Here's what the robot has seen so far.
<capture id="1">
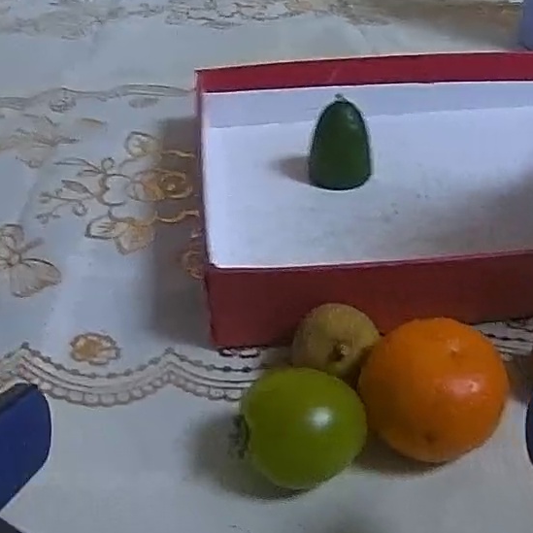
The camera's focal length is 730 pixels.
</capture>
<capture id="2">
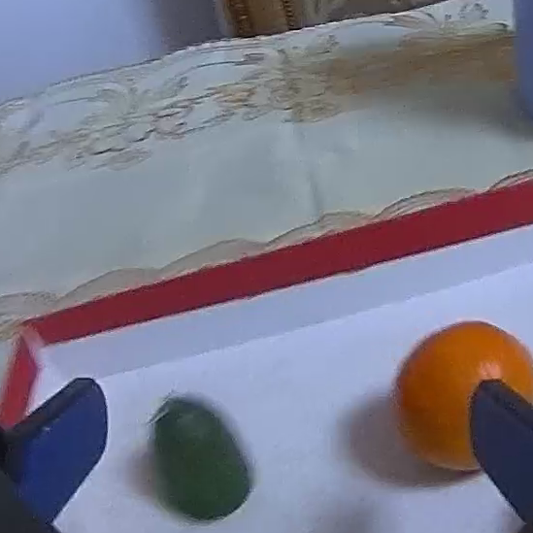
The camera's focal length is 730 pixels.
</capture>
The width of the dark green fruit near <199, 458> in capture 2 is 2.8 cm.
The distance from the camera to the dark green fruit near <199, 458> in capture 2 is 20.2 cm.
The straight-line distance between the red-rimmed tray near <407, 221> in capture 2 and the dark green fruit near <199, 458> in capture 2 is 11.6 cm.
